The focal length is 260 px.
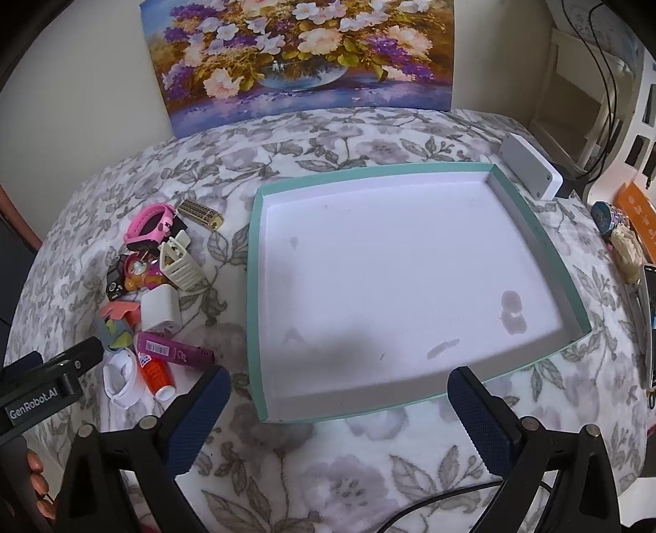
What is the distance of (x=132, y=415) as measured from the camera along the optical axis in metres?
0.170

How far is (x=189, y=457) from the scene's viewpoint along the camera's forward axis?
60 millimetres

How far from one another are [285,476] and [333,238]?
211mm

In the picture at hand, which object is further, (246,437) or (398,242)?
(398,242)

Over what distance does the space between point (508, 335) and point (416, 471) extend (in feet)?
0.440

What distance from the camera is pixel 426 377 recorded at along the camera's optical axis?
0.172 metres

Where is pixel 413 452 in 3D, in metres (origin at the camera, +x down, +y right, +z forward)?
(0.130, 0.060, 0.143)

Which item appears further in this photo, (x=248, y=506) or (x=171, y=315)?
(x=171, y=315)

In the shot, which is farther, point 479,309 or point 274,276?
point 274,276

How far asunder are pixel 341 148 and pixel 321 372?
11.57 inches

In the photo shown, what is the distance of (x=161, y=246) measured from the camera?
22.9 centimetres

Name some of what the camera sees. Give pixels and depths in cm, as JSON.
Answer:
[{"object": "shallow teal-rimmed white tray", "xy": [253, 263], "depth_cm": 22.0}, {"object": "grey box", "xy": [530, 171], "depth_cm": 26.2}]

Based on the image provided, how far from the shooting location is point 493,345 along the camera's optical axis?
17.6 centimetres

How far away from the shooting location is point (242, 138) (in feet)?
1.327

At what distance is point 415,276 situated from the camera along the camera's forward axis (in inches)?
8.61

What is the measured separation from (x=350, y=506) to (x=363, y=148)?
39.8 cm

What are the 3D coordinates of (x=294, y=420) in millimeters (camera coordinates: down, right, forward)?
(104, -24, 155)

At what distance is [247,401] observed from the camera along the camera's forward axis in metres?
0.178
